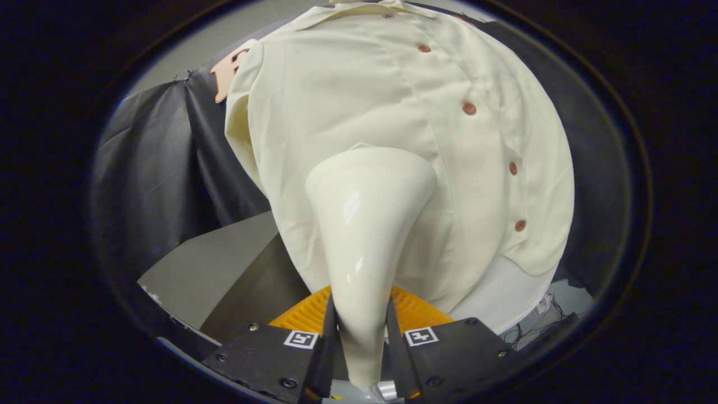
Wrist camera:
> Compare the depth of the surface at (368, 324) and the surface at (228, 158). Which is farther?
The surface at (228, 158)
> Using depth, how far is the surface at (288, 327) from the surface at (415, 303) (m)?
0.080 m
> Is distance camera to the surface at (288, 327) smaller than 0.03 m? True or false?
False
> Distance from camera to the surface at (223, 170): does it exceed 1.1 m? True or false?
False
